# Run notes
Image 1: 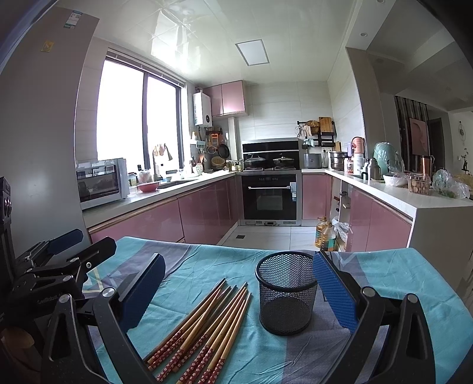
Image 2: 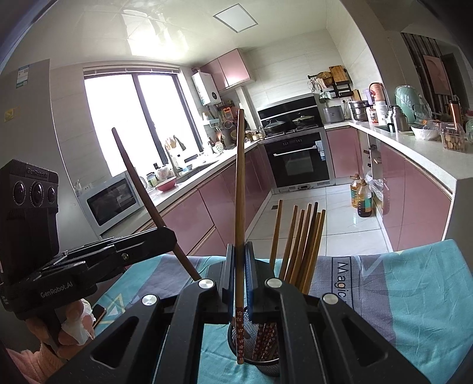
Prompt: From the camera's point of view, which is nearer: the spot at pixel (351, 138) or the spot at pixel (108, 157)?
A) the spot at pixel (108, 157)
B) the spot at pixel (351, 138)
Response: A)

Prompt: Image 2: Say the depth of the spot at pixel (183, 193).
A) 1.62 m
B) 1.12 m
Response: B)

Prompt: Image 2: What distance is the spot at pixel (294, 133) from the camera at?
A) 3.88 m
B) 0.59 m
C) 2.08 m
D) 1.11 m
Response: C)

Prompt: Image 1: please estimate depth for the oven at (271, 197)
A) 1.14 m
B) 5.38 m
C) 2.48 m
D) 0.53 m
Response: C)

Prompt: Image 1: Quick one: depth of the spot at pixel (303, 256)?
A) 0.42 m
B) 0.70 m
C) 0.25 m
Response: C)

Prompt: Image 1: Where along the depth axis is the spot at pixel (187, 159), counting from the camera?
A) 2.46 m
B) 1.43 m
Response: A)

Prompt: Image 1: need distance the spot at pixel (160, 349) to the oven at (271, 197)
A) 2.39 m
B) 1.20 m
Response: A)

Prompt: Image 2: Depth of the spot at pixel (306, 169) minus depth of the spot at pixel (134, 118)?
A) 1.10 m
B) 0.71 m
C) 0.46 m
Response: B)

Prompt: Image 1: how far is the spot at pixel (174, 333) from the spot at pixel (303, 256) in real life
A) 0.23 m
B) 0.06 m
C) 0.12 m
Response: A)

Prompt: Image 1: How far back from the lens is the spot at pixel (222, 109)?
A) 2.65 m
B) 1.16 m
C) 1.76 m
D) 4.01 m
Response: A)

